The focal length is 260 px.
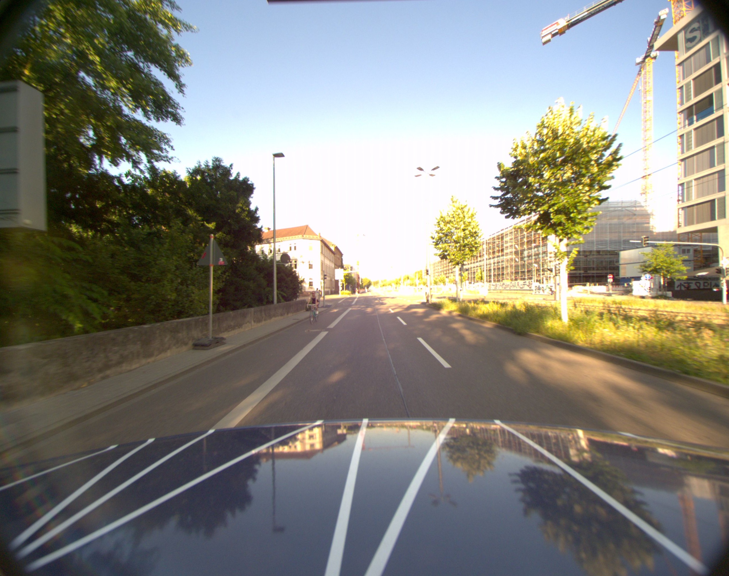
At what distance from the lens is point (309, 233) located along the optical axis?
55035mm

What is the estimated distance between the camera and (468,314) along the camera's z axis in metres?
12.2

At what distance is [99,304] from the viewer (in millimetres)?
5614

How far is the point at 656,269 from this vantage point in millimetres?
32636

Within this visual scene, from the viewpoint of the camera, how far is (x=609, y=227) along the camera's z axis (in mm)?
60710

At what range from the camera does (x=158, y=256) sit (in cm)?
726

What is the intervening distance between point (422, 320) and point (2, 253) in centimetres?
1263

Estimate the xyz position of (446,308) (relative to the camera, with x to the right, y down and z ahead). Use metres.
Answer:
(4.87, 1.10, 15.56)

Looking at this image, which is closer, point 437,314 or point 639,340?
point 639,340

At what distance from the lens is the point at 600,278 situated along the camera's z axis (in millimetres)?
70580

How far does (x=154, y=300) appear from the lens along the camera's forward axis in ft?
22.2

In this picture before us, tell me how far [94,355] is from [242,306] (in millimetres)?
7830

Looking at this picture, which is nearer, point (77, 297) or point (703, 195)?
point (77, 297)

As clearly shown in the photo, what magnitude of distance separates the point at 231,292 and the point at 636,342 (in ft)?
43.4

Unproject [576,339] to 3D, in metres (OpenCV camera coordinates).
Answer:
(5.12, 1.17, 6.23)

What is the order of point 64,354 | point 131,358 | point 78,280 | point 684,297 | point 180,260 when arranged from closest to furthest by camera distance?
point 64,354 → point 131,358 → point 78,280 → point 180,260 → point 684,297

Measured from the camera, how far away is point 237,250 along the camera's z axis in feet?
38.7

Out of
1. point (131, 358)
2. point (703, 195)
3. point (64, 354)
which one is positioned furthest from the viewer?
point (703, 195)

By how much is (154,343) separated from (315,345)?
12.6 feet

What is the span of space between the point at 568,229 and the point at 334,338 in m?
7.94

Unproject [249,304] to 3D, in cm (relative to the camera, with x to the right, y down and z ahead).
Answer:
(-565, 67, 1243)

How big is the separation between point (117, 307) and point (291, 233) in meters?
53.0
